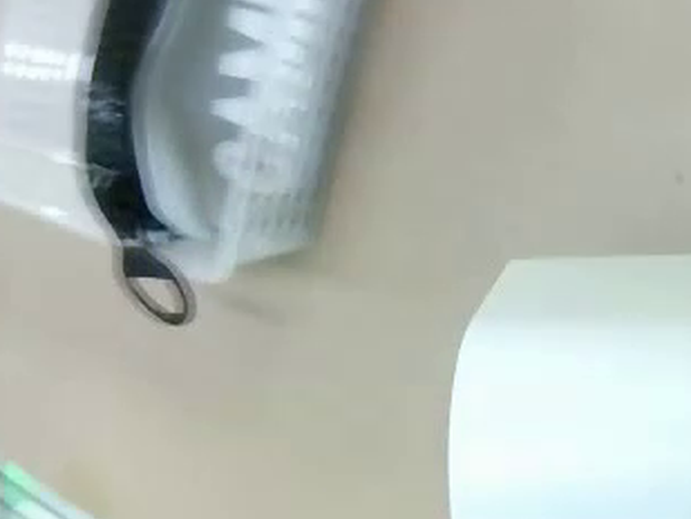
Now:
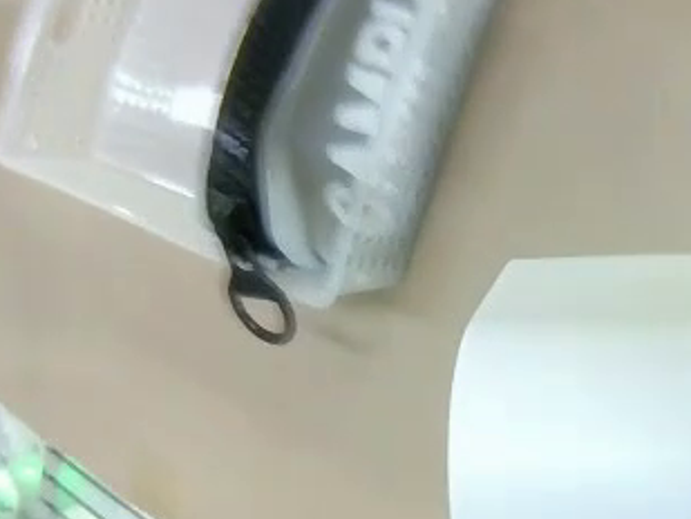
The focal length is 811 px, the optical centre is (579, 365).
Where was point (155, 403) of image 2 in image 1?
[75, 394]
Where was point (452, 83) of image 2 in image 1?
[351, 15]
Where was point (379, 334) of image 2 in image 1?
[295, 300]
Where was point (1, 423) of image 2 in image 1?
out of view
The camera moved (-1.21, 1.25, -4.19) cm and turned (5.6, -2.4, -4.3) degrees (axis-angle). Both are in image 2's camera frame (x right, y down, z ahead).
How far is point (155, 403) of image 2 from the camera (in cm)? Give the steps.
Match in image 1: (75, 394)
Lens distortion: too large to triangulate
Depth by eye ≈ 46.5 cm
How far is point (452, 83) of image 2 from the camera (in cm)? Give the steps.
Match in image 1: (351, 15)
Lens distortion: too large to triangulate
Depth by eye ≈ 37.6 cm
